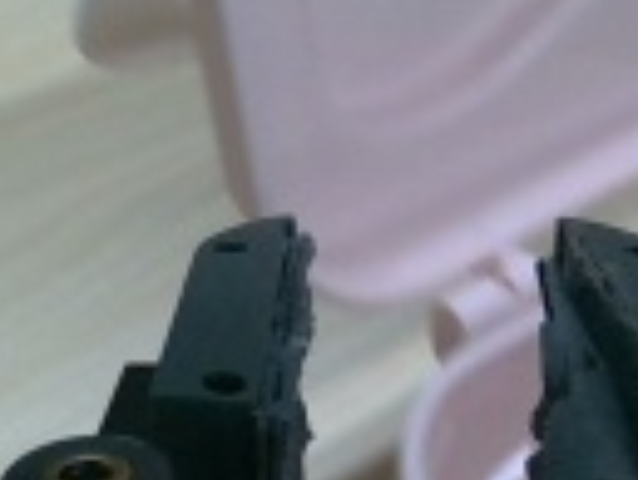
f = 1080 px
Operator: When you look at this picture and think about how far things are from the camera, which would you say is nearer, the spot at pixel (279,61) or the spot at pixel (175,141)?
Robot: The spot at pixel (279,61).
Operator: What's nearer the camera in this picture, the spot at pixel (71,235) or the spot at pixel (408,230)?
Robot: The spot at pixel (408,230).
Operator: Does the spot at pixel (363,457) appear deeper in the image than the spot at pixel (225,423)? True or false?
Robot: True.
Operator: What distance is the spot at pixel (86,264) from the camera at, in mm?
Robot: 327 mm.
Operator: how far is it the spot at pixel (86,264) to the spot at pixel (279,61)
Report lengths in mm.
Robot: 176 mm.
